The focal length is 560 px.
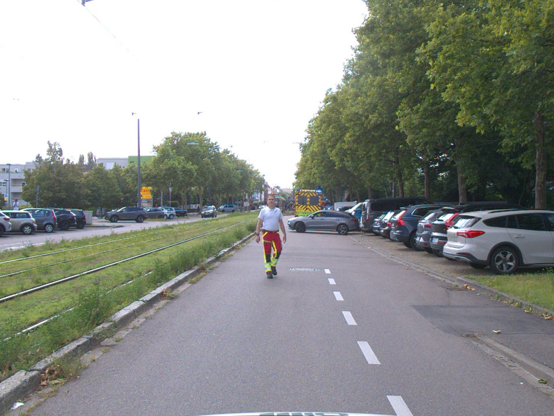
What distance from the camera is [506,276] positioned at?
11.6 m

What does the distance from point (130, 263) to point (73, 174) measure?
163ft

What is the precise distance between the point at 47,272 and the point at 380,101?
1822cm

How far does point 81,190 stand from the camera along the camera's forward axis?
60022mm

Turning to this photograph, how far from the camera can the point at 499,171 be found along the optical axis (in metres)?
38.5

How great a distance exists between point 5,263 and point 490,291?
12.1 meters

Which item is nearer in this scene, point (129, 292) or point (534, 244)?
point (129, 292)

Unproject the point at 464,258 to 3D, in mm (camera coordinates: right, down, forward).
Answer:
(4497, 1156, 13427)

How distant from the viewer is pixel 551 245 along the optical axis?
13.2m

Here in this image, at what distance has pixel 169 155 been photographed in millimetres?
76453

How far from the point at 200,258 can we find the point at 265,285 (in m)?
3.40

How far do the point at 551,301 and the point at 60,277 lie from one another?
9.46 meters

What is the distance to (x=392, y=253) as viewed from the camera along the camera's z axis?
63.3 ft

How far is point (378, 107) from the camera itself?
2706 cm

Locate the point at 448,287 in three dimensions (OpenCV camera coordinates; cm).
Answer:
(339, 151, 1109)

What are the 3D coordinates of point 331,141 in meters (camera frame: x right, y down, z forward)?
(3.76, -4.36, 38.45)

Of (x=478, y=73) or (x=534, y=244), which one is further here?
(x=478, y=73)

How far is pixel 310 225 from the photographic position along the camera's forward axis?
3545 centimetres

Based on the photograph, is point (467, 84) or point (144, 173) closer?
point (467, 84)

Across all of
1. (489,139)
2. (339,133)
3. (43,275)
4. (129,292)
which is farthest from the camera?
(339,133)

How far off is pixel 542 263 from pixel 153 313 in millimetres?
9642

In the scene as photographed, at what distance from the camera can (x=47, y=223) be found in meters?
37.3

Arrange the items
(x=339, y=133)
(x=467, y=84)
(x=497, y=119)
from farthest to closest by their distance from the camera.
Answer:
1. (x=339, y=133)
2. (x=467, y=84)
3. (x=497, y=119)
